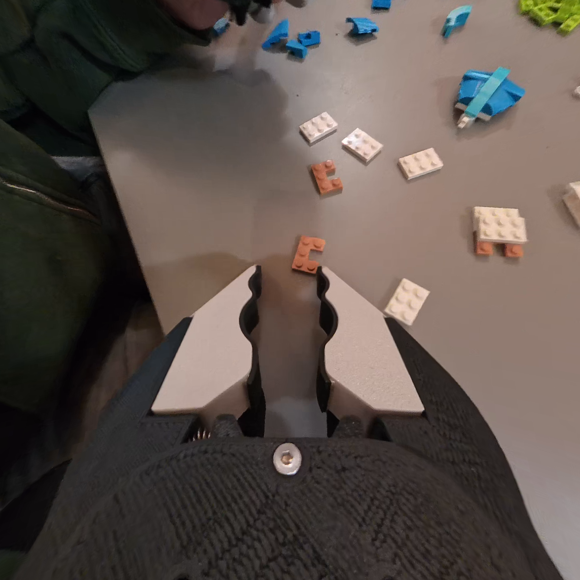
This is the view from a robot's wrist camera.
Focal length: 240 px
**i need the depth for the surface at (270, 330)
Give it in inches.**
5.9 in

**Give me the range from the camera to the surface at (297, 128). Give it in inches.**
7.4 in

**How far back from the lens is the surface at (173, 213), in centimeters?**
17.9 cm

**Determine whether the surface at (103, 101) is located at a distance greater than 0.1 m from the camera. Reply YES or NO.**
YES

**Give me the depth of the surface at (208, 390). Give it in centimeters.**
6.8 cm

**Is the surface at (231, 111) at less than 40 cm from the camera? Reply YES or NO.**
YES

